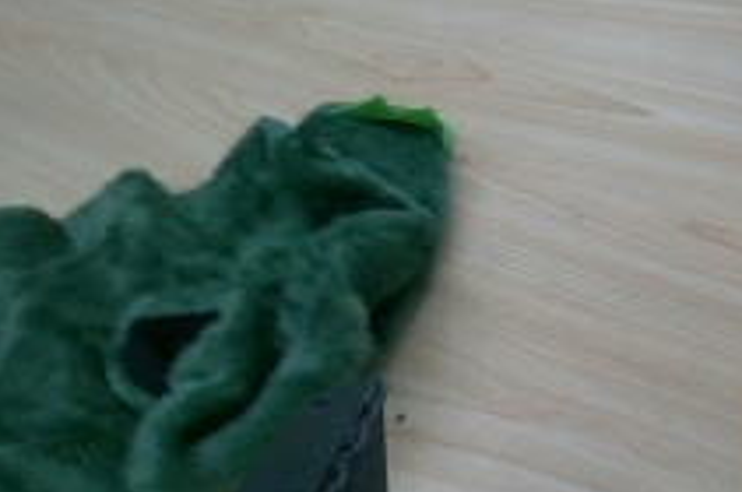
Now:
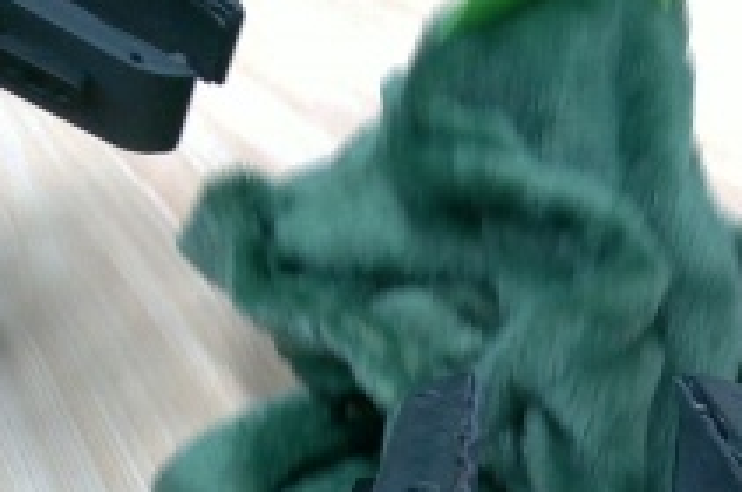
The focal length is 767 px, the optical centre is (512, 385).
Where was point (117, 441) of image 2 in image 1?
out of view
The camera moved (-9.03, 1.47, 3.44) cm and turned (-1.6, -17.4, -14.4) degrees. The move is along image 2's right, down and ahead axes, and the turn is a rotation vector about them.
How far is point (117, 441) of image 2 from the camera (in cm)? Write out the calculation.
Match in image 1: out of view, so can't triangulate
Depth ≈ 22.9 cm
